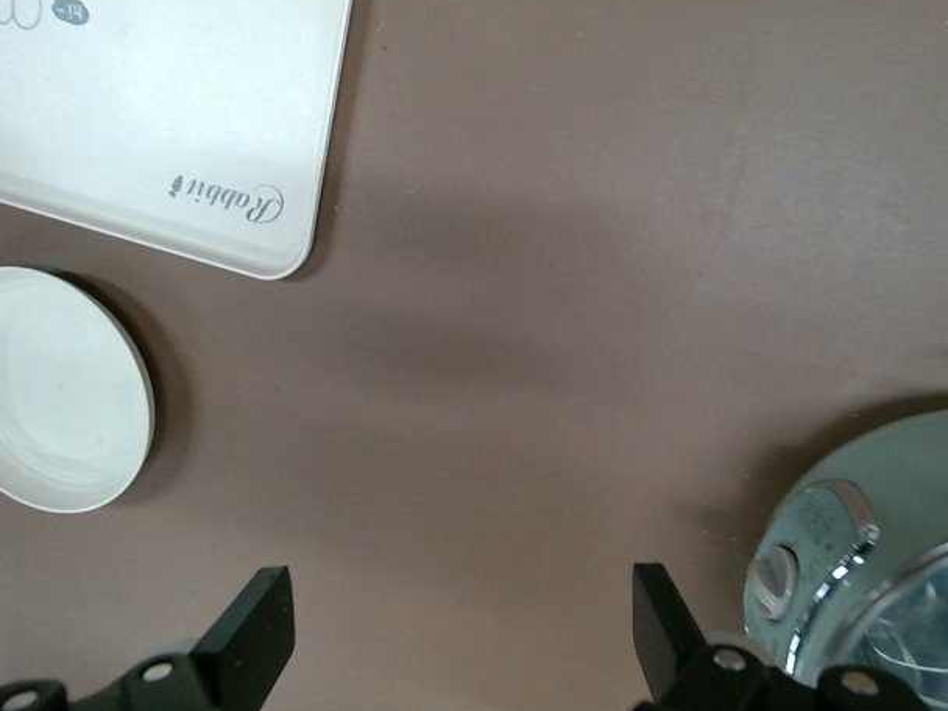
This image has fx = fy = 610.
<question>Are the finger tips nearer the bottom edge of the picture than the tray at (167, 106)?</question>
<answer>yes</answer>
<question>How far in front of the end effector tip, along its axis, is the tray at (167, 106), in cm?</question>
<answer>27.5 centimeters</answer>
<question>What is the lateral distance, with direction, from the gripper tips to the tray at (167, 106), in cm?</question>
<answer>21.8 centimeters left</answer>
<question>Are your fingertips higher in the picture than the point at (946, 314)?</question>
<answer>no</answer>
